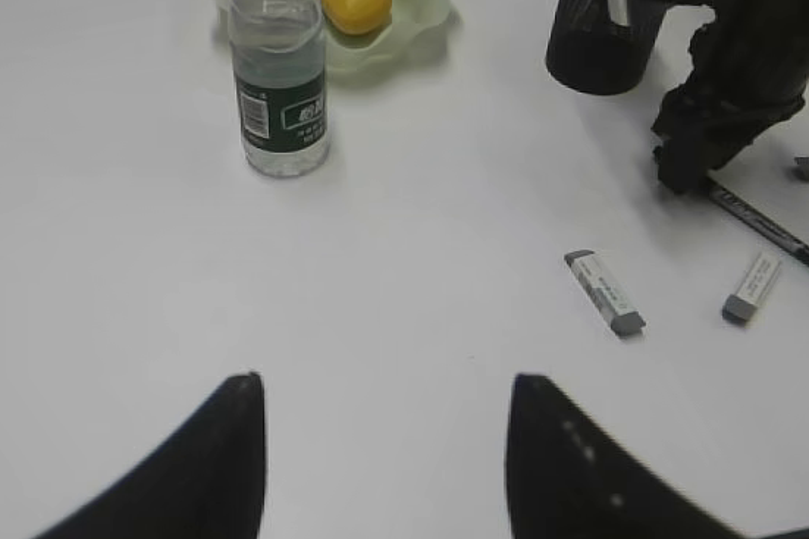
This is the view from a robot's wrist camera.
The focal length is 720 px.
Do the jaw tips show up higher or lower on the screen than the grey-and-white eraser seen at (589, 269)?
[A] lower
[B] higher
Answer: A
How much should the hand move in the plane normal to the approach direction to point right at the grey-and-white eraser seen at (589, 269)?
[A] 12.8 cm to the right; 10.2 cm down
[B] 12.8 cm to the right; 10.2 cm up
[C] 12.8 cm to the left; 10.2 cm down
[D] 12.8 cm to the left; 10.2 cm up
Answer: A
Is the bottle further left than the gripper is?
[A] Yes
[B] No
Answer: A
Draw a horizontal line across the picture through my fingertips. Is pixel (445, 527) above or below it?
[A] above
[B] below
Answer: B
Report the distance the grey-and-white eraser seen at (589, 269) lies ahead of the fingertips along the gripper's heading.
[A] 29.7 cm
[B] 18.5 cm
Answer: A
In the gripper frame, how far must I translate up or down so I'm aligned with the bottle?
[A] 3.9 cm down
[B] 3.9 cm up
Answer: B
